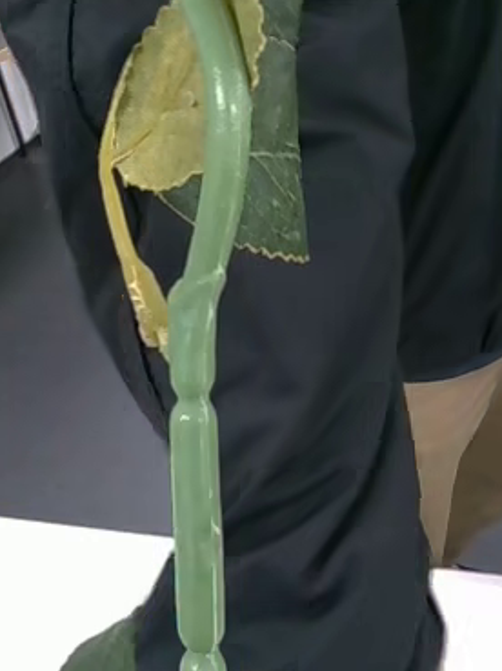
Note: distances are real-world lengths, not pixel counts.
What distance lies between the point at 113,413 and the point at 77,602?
1.333m

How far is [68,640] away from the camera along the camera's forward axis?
0.464 m

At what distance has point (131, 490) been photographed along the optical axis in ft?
5.182

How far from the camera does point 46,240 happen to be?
267.6cm

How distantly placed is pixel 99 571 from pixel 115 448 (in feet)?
3.979

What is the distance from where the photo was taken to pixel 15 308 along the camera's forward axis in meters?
2.298

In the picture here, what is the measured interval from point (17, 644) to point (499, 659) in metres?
0.306

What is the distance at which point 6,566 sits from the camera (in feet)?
1.708

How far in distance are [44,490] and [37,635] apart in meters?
1.197

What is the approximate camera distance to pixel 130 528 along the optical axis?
1489 millimetres

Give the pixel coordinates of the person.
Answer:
(377, 135)

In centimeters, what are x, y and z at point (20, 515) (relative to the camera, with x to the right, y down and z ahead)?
(-51.1, 40.1, 154.7)

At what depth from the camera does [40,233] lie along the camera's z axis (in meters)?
2.730

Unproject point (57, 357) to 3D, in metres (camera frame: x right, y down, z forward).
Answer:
(-0.561, 0.064, 2.040)

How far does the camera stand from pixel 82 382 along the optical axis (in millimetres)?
1918
